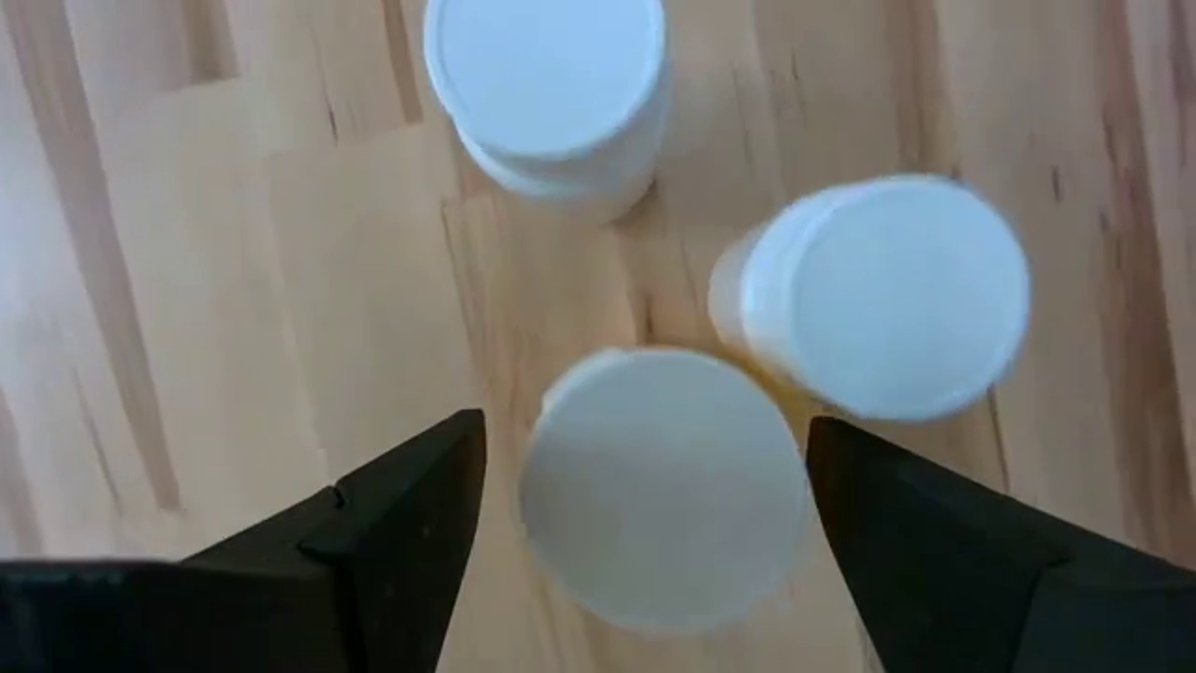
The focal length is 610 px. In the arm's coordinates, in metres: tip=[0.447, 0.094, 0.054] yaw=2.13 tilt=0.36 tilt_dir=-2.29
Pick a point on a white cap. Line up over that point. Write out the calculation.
White cap: at (666, 503)
Going straight down, the gripper lands at: (658, 447)
Gap right in the image ≈ 0.001 m
Gap up in the image ≈ -0.006 m
Image right, in the arm's axes = (cos(yaw), sin(yaw)) = (cos(2.13), sin(2.13)) = (-0.531, 0.848)
Image up, in the arm's axes = (-sin(yaw), cos(yaw)) = (-0.848, -0.531)
Move = gap right × image right + gap up × image up = 0.001 × (-0.531, 0.848) + (-0.006) × (-0.848, -0.531) = (0.005, 0.004) m
Goal = tip + move = (0.447, 0.094) + (0.005, 0.004) = (0.452, 0.098) m
Distance to move = √(0.005² + 0.004²) = 0.006 m
Already lined up (within 0.02 m)? 0.006 < 0.02, so yes
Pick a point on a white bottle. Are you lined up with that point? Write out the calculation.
White bottle: at (869, 290)
Going straight down, the gripper lands at: (658, 447)
Gap right in the image ≈ 0.030 m
Gap up in the image ≈ 0.026 m
Image right, in the arm's axes = (cos(yaw), sin(yaw)) = (cos(2.13), sin(2.13)) = (-0.531, 0.848)
Image up, in the arm's axes = (-sin(yaw), cos(yaw)) = (-0.848, -0.531)
Move = gap right × image right + gap up × image up = 0.030 × (-0.531, 0.848) + 0.026 × (-0.848, -0.531) = (-0.038, 0.012) m
Goal = tip + move = (0.447, 0.094) + (-0.038, 0.012) = (0.409, 0.106) m
Distance to move = √((-0.038)² + 0.012²) = 0.040 m
Lined up (within 0.02 m)? 0.040 ≥ 0.02, so no
